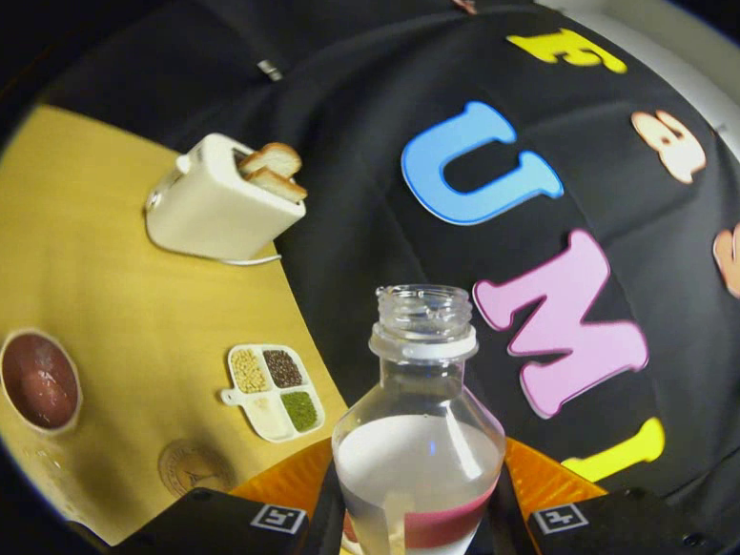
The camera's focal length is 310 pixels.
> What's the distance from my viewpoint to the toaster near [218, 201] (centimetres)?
Depth: 36.2 cm.
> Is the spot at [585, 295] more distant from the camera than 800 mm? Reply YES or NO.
NO.
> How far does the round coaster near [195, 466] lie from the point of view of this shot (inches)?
The camera is 8.7 in from the round coaster near [195, 466].
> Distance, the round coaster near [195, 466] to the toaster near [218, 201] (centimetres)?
It comes to 35.0 cm.
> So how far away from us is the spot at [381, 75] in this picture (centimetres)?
It's roughly 70.5 cm from the lens.
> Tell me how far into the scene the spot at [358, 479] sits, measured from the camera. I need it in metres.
Estimated at 0.079 m.
